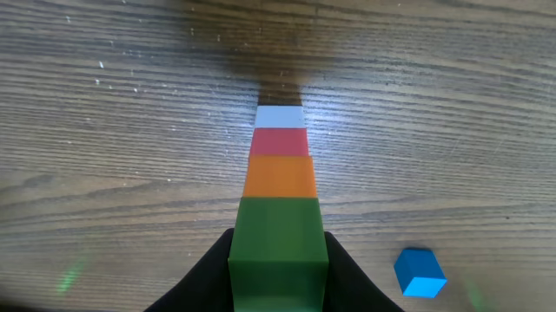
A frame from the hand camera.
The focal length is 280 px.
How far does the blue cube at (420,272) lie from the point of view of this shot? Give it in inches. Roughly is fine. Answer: 9 inches
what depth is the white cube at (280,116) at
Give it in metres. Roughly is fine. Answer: 0.15 metres
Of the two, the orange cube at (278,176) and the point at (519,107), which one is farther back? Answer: The point at (519,107)
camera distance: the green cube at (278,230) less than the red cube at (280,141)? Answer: Yes
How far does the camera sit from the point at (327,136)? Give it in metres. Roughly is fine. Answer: 0.17 metres
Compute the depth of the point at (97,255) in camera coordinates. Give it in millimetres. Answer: 247 millimetres
